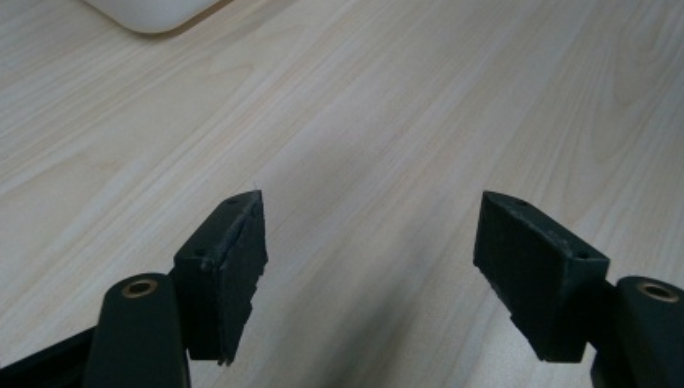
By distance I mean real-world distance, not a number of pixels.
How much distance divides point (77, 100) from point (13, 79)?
3.7cm

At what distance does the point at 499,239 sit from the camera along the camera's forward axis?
0.290ft

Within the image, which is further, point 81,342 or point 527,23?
point 527,23

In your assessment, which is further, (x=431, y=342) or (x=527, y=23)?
(x=527, y=23)

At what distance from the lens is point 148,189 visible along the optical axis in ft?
0.490

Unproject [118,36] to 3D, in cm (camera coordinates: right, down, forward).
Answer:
(-12.3, -8.6, 19.3)

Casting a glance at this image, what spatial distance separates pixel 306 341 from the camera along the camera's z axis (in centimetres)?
12.4

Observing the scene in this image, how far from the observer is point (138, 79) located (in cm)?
17.9

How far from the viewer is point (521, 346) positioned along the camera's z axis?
0.126 metres

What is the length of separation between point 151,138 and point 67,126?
0.040 m

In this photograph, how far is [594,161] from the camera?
166 millimetres

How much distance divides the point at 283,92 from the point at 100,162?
8.9cm

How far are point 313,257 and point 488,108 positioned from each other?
11.6 centimetres

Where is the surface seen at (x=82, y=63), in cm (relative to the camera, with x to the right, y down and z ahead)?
(-13.5, -6.8, 18.2)

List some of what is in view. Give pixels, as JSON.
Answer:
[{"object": "white tray", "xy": [148, 9]}]

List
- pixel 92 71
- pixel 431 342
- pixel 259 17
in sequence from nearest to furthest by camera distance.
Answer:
1. pixel 431 342
2. pixel 92 71
3. pixel 259 17

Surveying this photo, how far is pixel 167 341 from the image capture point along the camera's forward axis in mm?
54

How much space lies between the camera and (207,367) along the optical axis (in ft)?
0.371
